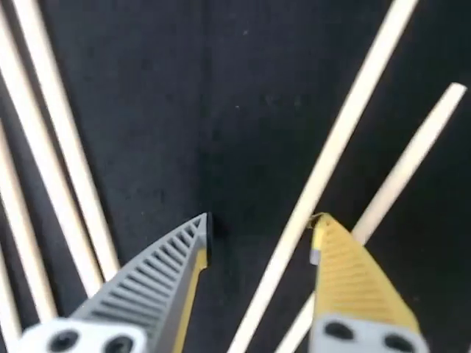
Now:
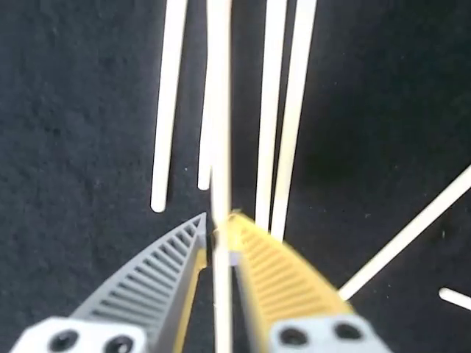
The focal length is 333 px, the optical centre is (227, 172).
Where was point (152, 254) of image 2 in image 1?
on the gripper
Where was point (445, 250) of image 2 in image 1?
out of view
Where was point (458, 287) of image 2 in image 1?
out of view
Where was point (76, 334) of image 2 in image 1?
on the gripper
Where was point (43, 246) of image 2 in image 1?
out of view
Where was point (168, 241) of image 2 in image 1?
on the gripper
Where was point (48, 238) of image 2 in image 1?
out of view
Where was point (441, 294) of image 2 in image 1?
out of view
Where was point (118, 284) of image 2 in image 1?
on the gripper
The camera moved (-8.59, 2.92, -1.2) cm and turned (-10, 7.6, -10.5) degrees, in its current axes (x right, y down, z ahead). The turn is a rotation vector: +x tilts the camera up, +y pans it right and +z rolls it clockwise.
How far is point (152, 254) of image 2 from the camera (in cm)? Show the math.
In image 1: it moves with the camera, so can't triangulate
Depth by eye ≈ 10.6 cm
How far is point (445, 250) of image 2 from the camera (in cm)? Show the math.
In image 1: out of view, so can't triangulate
Depth by eye ≈ 15.6 cm
